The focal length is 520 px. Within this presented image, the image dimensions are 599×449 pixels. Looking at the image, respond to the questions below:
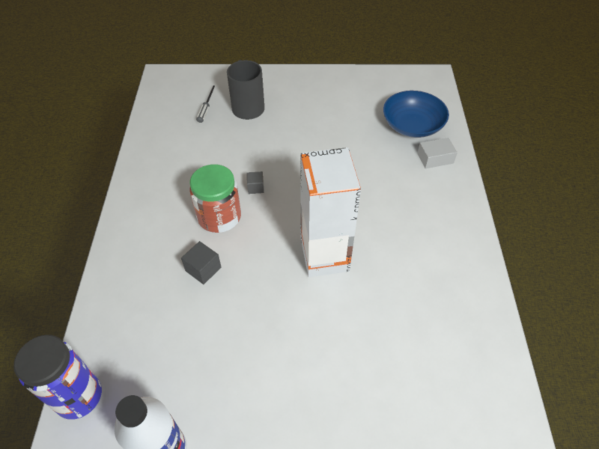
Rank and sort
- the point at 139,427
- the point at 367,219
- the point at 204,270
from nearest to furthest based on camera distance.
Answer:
the point at 139,427
the point at 204,270
the point at 367,219

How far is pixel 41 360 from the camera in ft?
2.004

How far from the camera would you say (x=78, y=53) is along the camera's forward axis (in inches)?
90.56

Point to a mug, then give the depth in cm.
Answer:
(247, 91), 100.4 cm

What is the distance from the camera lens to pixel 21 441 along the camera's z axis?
1.319 metres

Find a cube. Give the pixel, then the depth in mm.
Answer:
(201, 263), 803 mm

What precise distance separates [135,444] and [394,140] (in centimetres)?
71.0

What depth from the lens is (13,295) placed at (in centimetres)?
157.1

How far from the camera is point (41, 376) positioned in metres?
0.599

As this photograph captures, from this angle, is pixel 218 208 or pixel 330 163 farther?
pixel 218 208

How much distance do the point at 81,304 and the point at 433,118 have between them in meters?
0.731

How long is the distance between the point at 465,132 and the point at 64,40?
6.646 ft

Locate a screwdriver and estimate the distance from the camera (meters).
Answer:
[204,108], 1.059 meters

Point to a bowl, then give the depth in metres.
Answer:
(415,113), 1.063 metres

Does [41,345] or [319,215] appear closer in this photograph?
[41,345]

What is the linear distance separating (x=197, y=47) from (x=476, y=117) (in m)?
1.235

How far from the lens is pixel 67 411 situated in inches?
26.39

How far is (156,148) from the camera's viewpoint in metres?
1.011

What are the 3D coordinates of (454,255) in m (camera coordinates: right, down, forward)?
(0.255, 0.051, 0.859)

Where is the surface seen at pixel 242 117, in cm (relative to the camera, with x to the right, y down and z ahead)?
(-11.6, -21.6, 105.8)

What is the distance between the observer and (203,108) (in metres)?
1.057
